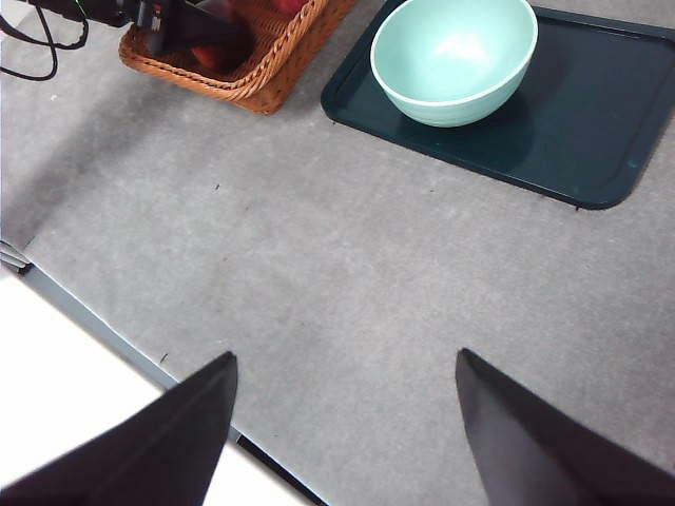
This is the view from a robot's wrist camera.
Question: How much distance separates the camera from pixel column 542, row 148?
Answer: Close to 13.9 inches.

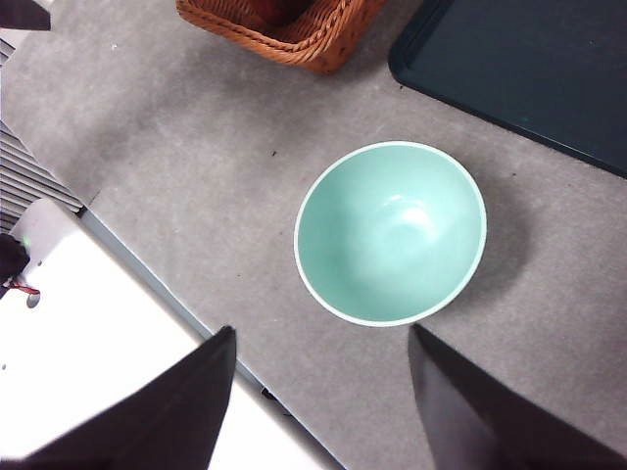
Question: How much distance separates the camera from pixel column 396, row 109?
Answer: Close to 14.2 inches.

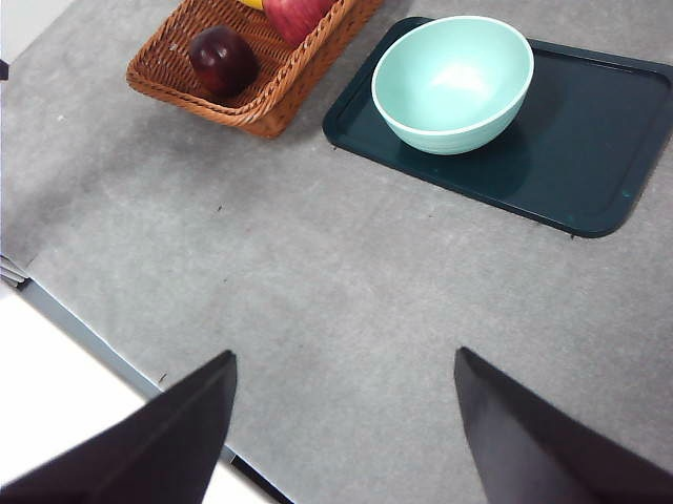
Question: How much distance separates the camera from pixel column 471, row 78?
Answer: Close to 16.1 inches.

